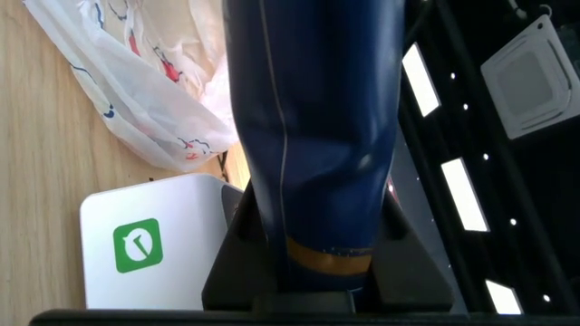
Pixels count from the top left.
The estimated depth of the white scanner box at column 149, row 244 from the camera is 120mm.
When the blue pouch at column 312, row 136 and the surface at column 29, row 76 are compared by camera distance, the farther is the surface at column 29, row 76.
The surface at column 356, row 250 lies at roughly 62mm from the camera.
Depth comparison of the surface at column 207, row 65 and the surface at column 171, row 112: the farther is the surface at column 207, row 65.
The segment joining the blue pouch at column 312, row 136 and the white scanner box at column 149, row 244 has a length of 99mm.
The surface at column 207, row 65 and the surface at column 203, row 232 sit about 293mm from each other.
The camera is separated from the surface at column 203, row 232 by 125mm.
The camera depth at the surface at column 174, row 288 is 117mm.
